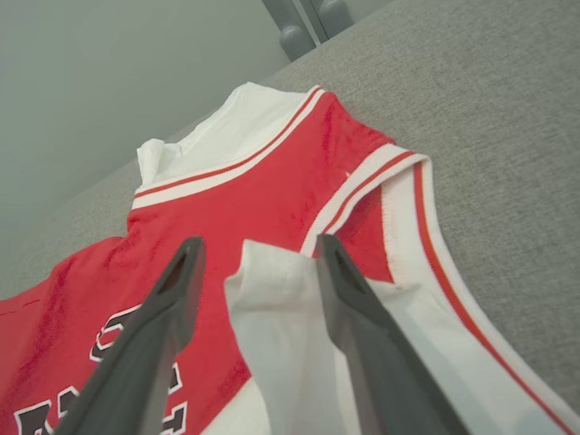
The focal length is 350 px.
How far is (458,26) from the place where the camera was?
20.8 centimetres

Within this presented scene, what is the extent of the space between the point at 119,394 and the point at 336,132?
166 millimetres

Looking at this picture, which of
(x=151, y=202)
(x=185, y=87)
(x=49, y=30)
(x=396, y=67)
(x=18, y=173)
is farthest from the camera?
(x=18, y=173)

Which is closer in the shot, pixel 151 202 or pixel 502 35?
pixel 502 35

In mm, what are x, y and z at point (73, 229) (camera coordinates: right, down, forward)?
(-205, 12, 311)

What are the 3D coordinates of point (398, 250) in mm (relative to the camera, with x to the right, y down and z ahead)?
(44, 14, 151)

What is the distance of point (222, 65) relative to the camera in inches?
22.51

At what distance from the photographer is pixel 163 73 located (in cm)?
56.3

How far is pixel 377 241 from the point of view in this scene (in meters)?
0.158

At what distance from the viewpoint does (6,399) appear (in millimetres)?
221

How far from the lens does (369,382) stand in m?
0.070

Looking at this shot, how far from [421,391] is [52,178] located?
33.09 inches

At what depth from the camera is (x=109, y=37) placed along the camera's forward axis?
0.501 metres

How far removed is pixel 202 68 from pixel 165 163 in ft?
1.198

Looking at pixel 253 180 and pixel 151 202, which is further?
pixel 151 202

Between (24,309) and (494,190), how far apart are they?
33.8 centimetres

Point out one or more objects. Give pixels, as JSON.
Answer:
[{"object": "white sleeve", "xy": [284, 332]}]

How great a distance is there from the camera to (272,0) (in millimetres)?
507
